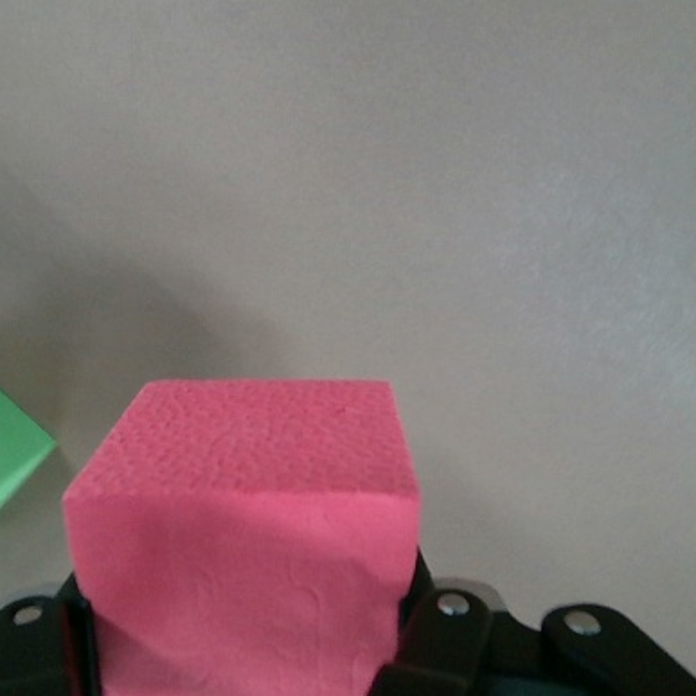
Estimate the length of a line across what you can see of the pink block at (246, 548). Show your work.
Physical size ≈ 5.8 cm
Edges: (71, 548), (416, 548)
Size in pixels = 416 − 71 = 345 px
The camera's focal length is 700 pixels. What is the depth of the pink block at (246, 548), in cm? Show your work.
Depth = focal length × physical size / size in pixels = 700 × 5.8 / 345 = 11.8 cm
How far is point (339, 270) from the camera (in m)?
0.265
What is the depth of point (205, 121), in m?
0.263
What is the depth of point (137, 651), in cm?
11.9
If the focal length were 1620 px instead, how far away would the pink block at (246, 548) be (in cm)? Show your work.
Depth = focal length × physical size / size in pixels = 1620 × 5.8 / 345 = 27.2 cm
